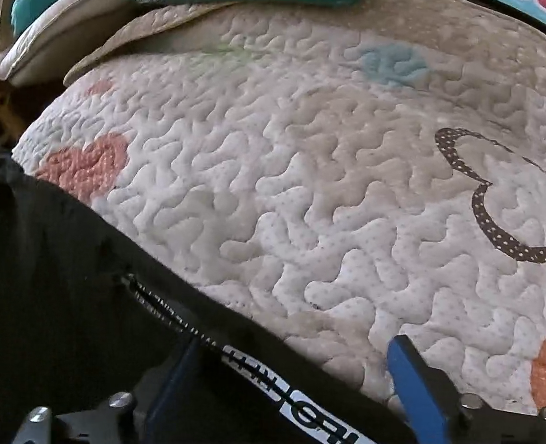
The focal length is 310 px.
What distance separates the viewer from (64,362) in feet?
0.377

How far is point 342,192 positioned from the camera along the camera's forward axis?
16.1cm

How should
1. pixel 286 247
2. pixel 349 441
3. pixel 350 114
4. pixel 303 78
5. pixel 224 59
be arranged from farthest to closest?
pixel 224 59 → pixel 303 78 → pixel 350 114 → pixel 286 247 → pixel 349 441

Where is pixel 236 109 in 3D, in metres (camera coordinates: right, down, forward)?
(-0.027, -0.081, 0.209)

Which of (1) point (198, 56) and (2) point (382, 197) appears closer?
(2) point (382, 197)

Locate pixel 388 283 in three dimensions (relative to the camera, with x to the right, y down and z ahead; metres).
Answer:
(0.053, 0.028, 0.131)

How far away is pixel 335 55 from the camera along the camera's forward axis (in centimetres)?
24.7

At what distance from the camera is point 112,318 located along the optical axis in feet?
0.398

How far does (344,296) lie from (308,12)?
0.864 feet

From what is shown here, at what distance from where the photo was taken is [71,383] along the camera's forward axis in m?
0.109

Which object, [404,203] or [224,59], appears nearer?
[404,203]

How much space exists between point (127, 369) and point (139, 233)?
0.076m

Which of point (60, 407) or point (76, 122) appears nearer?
point (60, 407)

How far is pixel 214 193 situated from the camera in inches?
6.72

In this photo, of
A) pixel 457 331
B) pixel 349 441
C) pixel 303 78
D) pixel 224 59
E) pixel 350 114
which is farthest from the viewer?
pixel 224 59

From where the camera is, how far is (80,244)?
5.50 inches

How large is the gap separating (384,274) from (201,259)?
89 millimetres

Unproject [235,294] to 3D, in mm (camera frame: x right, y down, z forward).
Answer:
(-17, 33, 135)

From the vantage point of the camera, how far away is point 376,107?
7.83 inches

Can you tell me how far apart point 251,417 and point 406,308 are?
0.081 m

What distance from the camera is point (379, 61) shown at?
0.760 ft

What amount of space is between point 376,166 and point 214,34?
251 millimetres

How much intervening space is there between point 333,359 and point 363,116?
0.157 m
